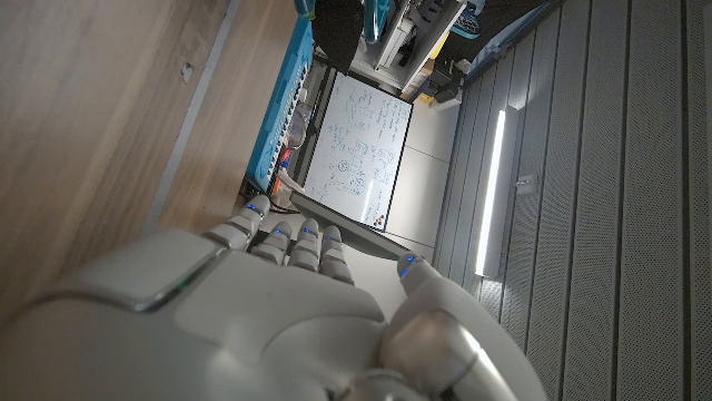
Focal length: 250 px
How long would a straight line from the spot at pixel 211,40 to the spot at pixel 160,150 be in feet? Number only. 0.4
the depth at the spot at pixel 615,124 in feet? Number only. 4.1
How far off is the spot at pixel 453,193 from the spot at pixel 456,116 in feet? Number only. 2.8
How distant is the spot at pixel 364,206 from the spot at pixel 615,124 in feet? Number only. 5.1
